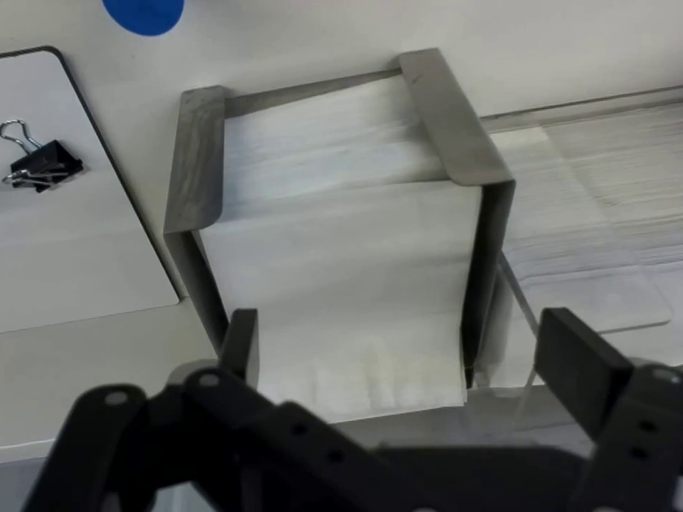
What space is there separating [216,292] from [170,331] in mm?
155

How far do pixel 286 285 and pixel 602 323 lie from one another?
0.14 meters

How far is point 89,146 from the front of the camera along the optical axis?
0.28m

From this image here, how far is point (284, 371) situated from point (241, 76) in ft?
0.53

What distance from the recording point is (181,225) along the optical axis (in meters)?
0.20

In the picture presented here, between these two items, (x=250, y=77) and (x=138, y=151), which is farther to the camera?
(x=138, y=151)

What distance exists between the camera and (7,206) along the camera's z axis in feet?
0.99

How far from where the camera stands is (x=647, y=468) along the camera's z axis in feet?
0.28

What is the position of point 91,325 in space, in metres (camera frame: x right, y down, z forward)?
(-0.189, 0.053, 0.382)

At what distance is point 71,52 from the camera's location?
0.25 meters

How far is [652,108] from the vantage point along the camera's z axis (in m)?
0.32

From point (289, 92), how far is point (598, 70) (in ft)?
0.57

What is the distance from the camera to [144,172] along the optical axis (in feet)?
1.00

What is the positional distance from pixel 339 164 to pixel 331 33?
0.256 feet

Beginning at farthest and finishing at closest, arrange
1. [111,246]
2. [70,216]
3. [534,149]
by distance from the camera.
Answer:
1. [111,246]
2. [70,216]
3. [534,149]

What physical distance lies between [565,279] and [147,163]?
231 mm

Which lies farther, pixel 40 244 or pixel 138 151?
pixel 40 244

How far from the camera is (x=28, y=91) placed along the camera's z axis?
25.4 centimetres

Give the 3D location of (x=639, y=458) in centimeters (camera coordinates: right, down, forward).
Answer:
(4.7, 3.2, 8.7)

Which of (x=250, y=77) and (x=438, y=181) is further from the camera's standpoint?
(x=250, y=77)

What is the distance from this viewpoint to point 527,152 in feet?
0.96

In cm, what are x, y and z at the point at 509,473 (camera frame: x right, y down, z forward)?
(2.8, 3.7, 9.1)

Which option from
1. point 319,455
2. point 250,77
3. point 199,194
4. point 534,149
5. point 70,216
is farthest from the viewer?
point 70,216
